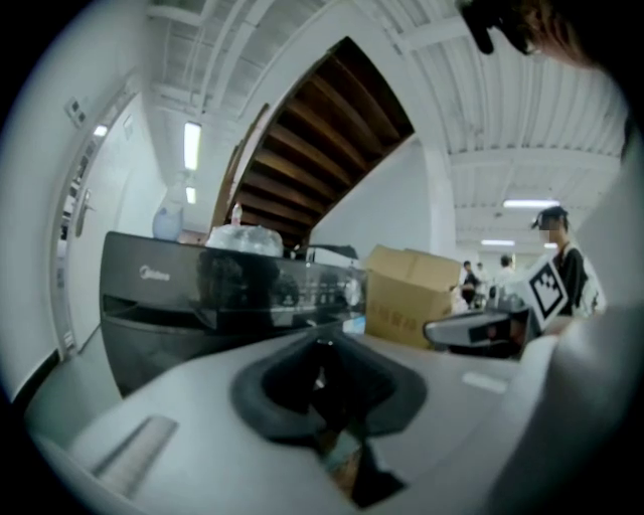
The picture puts the spot at (245, 305) at a depth of 0.22 m.
Relative to the spot at (436, 165), the spot at (444, 203) is further back by 0.32 m.
The spot at (385, 292) sits 0.84 m from the camera.
Along the camera's viewing axis, the spot at (410, 149) is 1.41 m out.
The spot at (361, 243) is at a depth of 1.81 m.
The distance of the spot at (436, 165) from the spot at (287, 209) is about 2.10 m.
The spot at (287, 209) appears at a camera distance of 1.94 m.
